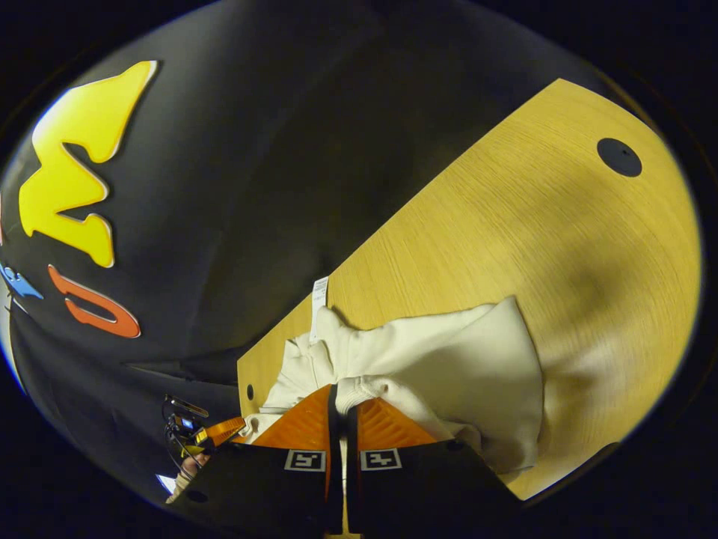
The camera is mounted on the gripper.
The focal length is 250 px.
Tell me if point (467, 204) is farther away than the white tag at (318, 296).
nope
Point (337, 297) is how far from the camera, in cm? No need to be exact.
36
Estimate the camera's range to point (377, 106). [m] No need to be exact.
0.20
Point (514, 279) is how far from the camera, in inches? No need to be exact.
7
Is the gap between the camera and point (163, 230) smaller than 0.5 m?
yep
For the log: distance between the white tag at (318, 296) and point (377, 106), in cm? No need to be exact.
32
